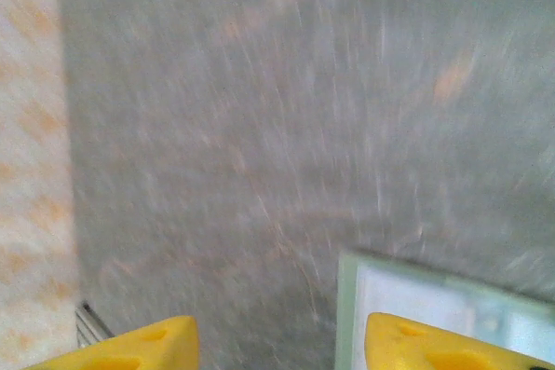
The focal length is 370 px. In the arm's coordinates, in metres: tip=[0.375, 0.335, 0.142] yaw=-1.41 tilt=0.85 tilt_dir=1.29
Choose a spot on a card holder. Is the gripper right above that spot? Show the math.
Card holder: at (348, 335)
Where the gripper would land: (454, 242)
Offset right in the picture ≈ -0.060 m
Offset up in the picture ≈ -0.071 m
Picture right, in the arm's axes = (cos(yaw), sin(yaw)) = (cos(-1.41), sin(-1.41)) = (0.160, -0.987)
Picture up, in the arm's axes = (-sin(yaw), cos(yaw)) = (0.987, 0.160)
Move = offset right * picture right + offset up * picture up = -0.060 * (0.160, -0.987) + (-0.071) * (0.987, 0.160) = (-0.080, 0.048) m
Target = tip + move = (0.375, 0.335) + (-0.080, 0.048) = (0.295, 0.383) m
Distance to move = sqrt((-0.080)^2 + 0.048^2) = 0.093 m
Lined up (within 0.02 m)? 0.093 >= 0.02, so no
